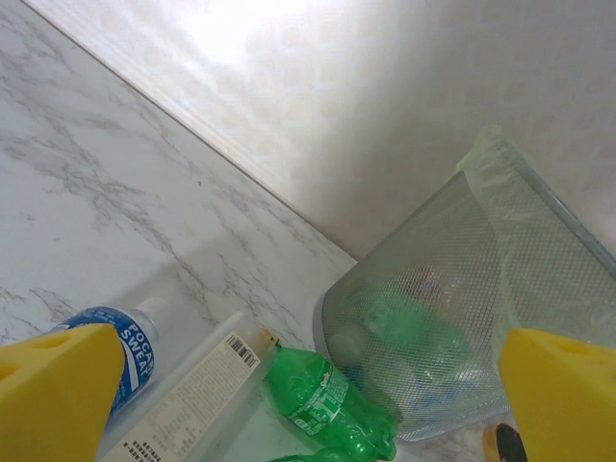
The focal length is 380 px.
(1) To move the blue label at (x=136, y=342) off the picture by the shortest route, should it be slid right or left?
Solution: left
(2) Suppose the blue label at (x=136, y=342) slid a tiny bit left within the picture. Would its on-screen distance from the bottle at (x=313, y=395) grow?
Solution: yes
